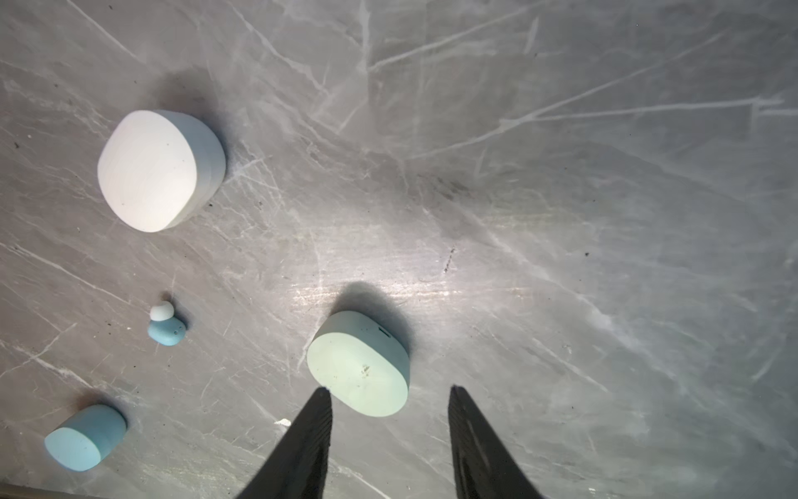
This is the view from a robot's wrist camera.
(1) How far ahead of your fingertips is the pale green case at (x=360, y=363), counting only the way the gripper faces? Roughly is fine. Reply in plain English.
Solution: Along the tool axis, the pale green case sits beyond the tool tip by 4 cm.
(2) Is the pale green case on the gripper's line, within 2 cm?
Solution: no
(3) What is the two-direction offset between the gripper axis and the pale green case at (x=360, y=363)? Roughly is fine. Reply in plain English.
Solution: Aligning the claw with the pale green case at (x=360, y=363) in the gripper frame takes 1 cm to the left and 3 cm down.
